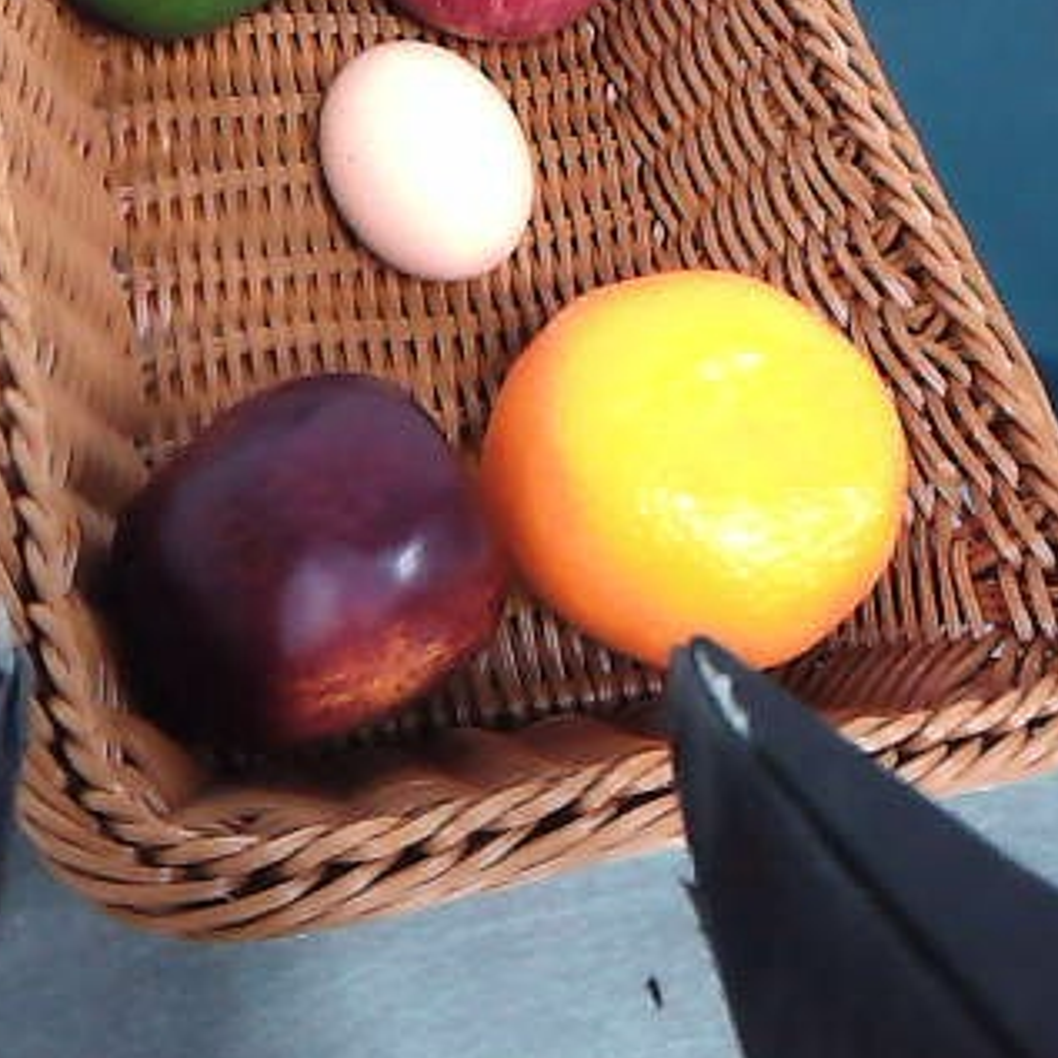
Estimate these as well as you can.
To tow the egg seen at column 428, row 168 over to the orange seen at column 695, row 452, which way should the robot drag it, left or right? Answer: right
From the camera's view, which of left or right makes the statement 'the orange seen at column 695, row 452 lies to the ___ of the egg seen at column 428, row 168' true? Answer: right
